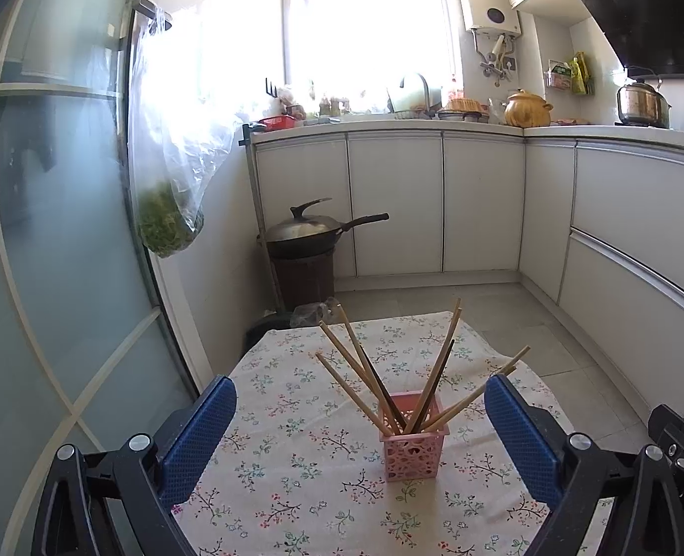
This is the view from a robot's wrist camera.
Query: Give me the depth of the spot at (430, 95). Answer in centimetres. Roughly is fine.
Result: Estimated at 143 cm.
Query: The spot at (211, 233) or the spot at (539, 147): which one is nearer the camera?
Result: Should be the spot at (211, 233).
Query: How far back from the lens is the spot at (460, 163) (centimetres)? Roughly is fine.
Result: Looks like 117 cm.
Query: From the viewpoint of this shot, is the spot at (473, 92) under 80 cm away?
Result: No.
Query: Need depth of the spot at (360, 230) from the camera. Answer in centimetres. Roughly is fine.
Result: Close to 133 cm.
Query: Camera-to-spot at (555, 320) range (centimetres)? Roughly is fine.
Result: Around 104 cm.
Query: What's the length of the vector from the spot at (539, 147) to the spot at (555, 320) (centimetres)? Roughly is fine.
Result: Looks like 73 cm.
